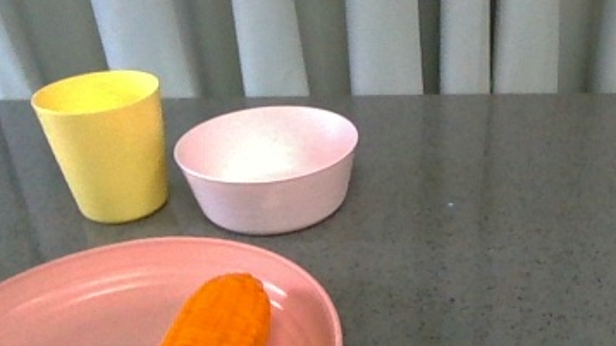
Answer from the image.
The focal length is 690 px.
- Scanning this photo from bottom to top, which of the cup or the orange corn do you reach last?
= the cup
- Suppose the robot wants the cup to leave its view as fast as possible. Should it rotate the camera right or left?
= right
